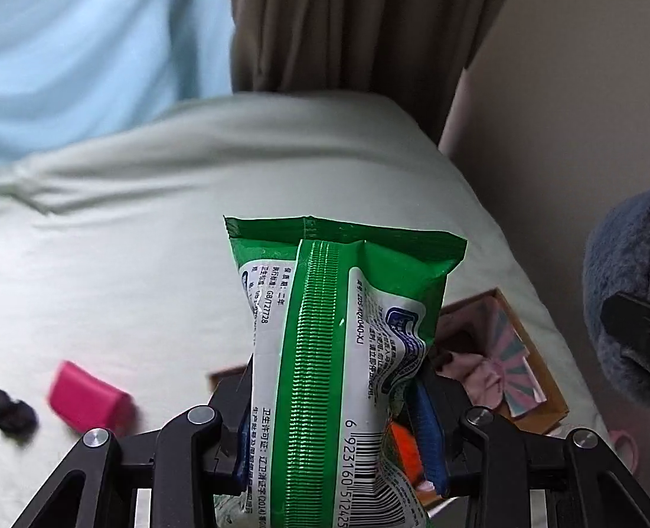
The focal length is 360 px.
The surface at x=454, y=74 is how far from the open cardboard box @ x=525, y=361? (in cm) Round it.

about 68 centimeters

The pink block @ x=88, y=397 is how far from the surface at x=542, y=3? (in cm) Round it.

about 94 centimeters

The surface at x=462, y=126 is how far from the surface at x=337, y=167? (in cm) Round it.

about 40 centimeters

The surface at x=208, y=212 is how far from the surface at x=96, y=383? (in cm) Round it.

about 30 centimeters

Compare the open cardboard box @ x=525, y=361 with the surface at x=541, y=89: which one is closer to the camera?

the open cardboard box @ x=525, y=361

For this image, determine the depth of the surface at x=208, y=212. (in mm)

about 534 millimeters

